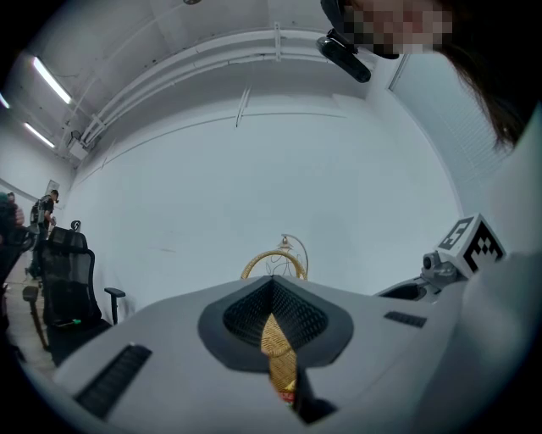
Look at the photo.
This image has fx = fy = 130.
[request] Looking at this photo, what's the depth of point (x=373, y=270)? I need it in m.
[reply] Around 0.516 metres.
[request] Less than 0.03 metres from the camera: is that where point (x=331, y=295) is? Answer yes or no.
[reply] no
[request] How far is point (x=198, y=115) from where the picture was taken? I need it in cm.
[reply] Point (x=198, y=115) sits about 102.3 centimetres away.
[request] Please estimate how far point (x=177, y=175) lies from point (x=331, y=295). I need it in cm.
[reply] Straight line: 103.8 centimetres.
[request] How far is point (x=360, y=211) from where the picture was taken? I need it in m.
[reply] Its depth is about 0.609 metres.
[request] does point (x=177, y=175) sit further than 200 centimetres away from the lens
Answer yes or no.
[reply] no
